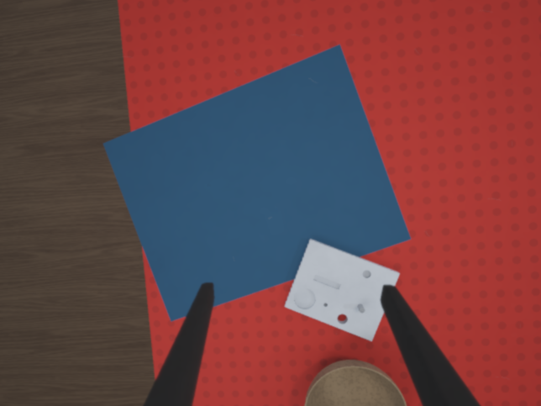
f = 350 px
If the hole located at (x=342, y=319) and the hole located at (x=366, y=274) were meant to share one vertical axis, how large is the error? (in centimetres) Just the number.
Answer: 6.3
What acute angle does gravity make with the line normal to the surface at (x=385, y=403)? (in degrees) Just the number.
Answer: 46
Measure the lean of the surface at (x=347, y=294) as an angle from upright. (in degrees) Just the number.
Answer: 90
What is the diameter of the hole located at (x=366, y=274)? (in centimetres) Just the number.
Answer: 1.0
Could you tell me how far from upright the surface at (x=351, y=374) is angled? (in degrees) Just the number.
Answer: 90
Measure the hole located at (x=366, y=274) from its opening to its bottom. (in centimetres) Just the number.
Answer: 0.5
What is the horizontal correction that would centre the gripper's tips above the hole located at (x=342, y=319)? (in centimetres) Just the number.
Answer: 13.6
